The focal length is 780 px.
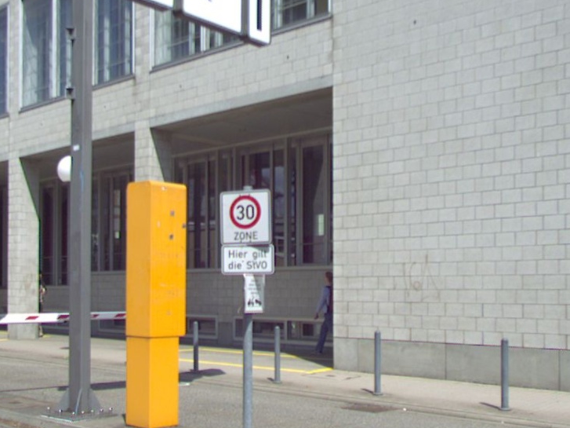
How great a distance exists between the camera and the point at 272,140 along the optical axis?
61.0 ft

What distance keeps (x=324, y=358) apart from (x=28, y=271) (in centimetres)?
969

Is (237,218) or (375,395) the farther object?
(375,395)

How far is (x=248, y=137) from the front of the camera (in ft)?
61.0

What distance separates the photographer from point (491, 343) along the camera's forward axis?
1152 centimetres

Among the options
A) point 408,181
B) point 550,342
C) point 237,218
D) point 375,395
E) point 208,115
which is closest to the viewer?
point 237,218

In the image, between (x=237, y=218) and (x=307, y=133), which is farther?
(x=307, y=133)

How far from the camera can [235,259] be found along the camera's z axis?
625 centimetres

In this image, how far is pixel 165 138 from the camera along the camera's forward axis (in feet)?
56.3

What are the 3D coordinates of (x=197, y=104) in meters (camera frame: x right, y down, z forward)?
(-1.79, -2.14, 15.89)

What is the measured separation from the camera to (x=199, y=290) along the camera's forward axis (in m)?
19.2

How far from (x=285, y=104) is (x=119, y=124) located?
166 inches

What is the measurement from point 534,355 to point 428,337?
1658 millimetres

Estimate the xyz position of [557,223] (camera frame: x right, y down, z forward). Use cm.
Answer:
(367, 14, 1108)

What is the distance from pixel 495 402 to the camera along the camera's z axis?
9.46 metres

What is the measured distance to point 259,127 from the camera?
1756cm

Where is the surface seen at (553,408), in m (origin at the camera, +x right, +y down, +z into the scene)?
(3.01, 2.14, 9.01)

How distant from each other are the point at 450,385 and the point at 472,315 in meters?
1.29

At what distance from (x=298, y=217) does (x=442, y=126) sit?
242 inches

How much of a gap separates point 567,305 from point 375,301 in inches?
120

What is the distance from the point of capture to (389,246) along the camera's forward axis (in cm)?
1275

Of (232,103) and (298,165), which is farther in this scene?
(298,165)

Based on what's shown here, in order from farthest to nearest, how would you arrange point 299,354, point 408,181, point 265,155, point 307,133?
point 265,155 > point 307,133 > point 299,354 > point 408,181
